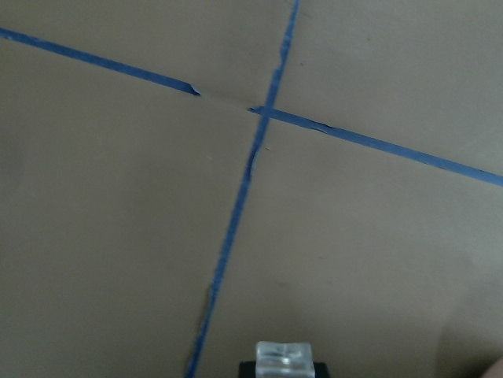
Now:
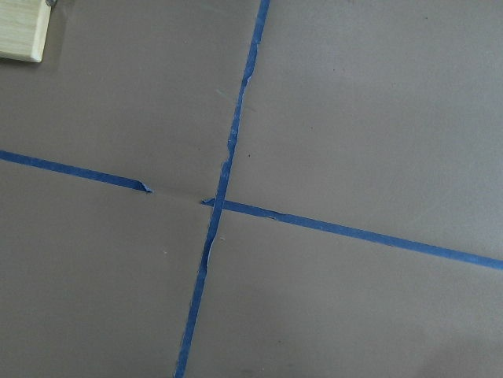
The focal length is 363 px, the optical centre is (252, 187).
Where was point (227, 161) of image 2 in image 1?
[278, 68]
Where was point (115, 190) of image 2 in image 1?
[163, 91]
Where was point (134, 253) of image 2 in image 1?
[177, 156]
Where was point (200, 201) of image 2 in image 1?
[248, 109]
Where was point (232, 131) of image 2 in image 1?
[285, 37]
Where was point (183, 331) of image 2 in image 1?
[221, 239]
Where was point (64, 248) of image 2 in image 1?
[108, 146]
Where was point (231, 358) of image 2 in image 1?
[267, 270]
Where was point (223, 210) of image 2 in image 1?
[271, 119]
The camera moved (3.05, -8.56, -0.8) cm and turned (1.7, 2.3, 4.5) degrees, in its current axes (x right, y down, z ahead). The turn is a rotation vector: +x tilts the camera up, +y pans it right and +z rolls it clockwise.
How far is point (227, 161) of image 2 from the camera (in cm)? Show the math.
Same point in image 1: (278, 68)
Lens distortion: small
Without the rotation = (278, 68) rotated by (-1.7, -2.3, -4.5) degrees = (254, 79)
Parallax in y = 79 - 161 = -82 px
Pixels from centre = 79 - 187 = -108 px
Depth = (focal length × move down - pixels from centre × move ahead) / parallax = (363 × (-8.56) - (-108) × (-0.8)) / (-82) = (-3107.28 - 86.4) / (-82) = -3193.68 / (-82) = 38.9 cm
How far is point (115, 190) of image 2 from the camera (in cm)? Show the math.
Same point in image 1: (163, 91)
Lens distortion: small
Without the rotation = (163, 91) rotated by (-1.7, -2.3, -4.5) degrees = (141, 109)
Parallax in y = 109 - 190 = -81 px
Pixels from centre = 109 - 187 = -78 px
Depth = (focal length × move down - pixels from centre × move ahead) / parallax = (363 × (-8.56) - (-78) × (-0.8)) / (-81) = (-3107.28 - 62.4) / (-81) = -3169.68 / (-81) = 39.1 cm
